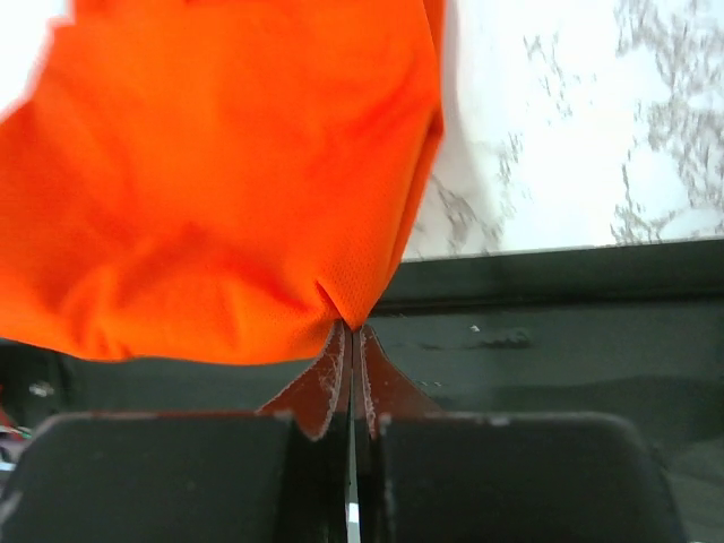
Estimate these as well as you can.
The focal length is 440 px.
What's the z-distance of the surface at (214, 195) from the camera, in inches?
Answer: 9.7 in.
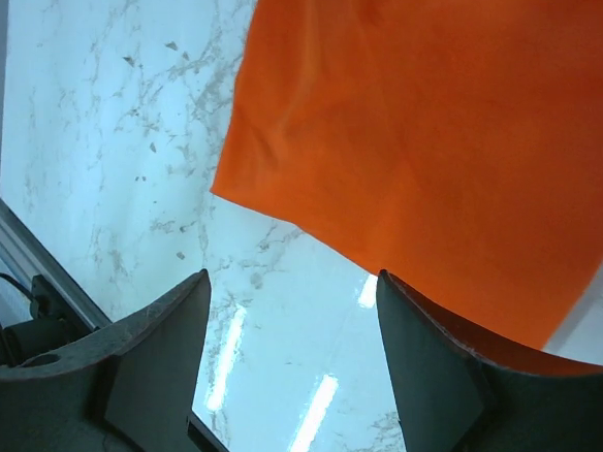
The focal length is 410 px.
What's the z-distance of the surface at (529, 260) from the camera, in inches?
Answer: 7.0 in.
